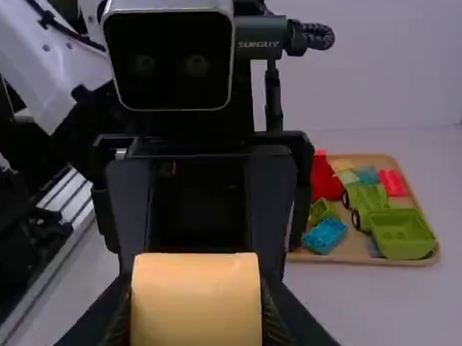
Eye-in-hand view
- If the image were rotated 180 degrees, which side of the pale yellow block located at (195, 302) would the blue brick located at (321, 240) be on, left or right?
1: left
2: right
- 1: left
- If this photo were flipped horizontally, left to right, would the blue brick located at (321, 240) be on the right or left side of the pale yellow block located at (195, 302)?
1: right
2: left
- 2: left
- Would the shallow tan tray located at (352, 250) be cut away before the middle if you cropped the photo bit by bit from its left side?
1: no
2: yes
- 1: no
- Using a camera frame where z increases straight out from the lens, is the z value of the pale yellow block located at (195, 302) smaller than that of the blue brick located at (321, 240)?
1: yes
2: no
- 1: yes
